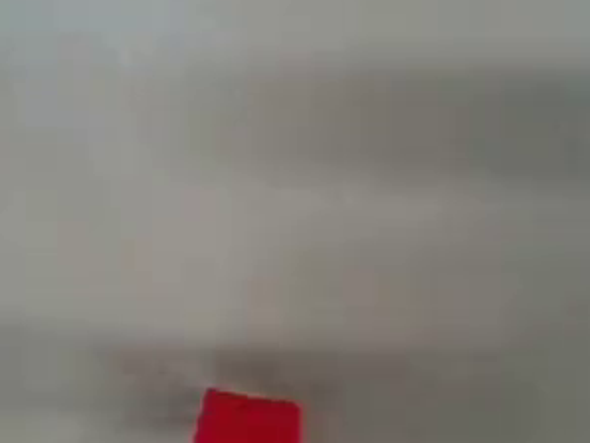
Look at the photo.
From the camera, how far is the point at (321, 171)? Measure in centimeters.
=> I'd say 22.0 centimeters.
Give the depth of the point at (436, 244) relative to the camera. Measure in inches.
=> Roughly 8.9 inches.
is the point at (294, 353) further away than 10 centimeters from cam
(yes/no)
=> yes
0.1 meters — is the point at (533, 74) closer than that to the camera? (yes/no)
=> no
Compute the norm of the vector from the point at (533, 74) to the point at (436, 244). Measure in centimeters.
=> Looks like 5.4 centimeters.
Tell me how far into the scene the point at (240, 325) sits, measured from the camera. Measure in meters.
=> That's 0.230 meters.
